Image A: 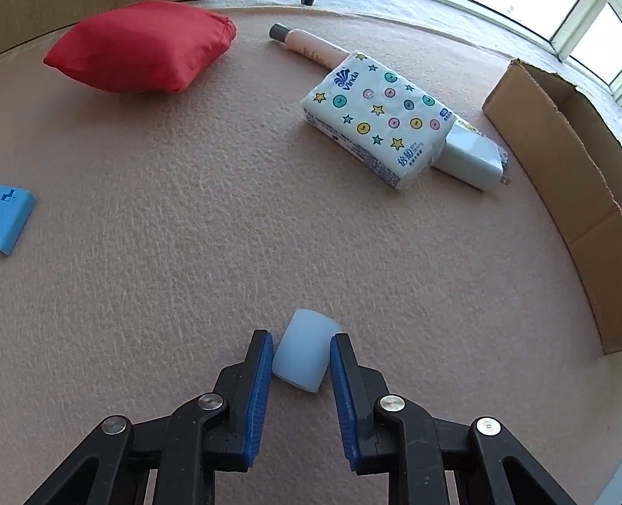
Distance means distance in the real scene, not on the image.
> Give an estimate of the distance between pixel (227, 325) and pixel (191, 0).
around 34.5 cm
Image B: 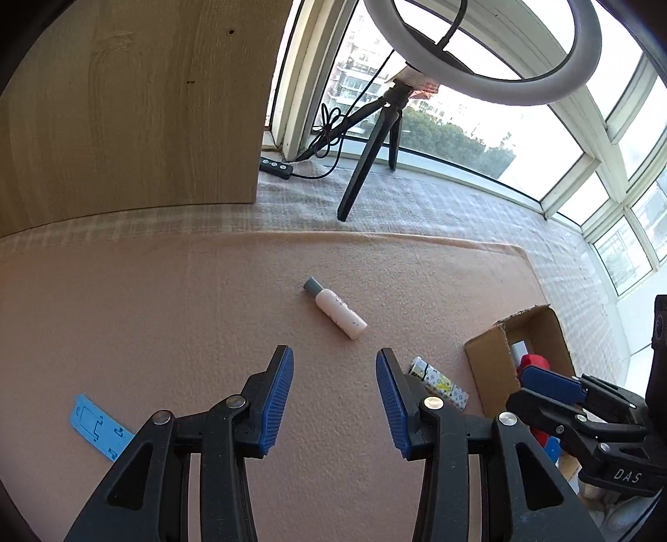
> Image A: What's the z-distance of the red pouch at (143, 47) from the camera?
around 12.9 cm
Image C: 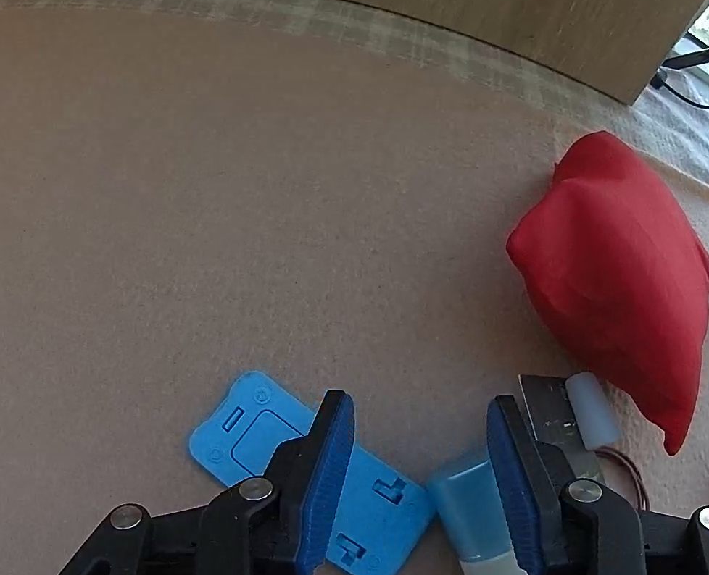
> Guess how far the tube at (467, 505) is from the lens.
around 11.1 cm
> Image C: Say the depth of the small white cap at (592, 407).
around 14.0 cm
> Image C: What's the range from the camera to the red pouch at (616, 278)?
around 12.6 cm
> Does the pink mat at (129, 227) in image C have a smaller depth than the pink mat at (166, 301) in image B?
yep
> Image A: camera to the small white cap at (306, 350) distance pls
around 11.9 cm
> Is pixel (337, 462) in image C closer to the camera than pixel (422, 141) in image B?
yep
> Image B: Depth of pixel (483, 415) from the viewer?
around 23.2 cm
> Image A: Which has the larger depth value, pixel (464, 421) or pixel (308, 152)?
pixel (308, 152)
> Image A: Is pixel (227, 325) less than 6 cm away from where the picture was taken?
nope
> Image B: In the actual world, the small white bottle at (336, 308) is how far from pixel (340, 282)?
around 4.5 cm
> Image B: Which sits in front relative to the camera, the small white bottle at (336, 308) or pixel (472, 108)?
the small white bottle at (336, 308)
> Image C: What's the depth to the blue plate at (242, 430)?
around 13.1 cm
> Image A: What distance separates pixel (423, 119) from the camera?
around 15.4 cm
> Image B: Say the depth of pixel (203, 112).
around 19.5 cm
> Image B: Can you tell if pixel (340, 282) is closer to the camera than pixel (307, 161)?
yep
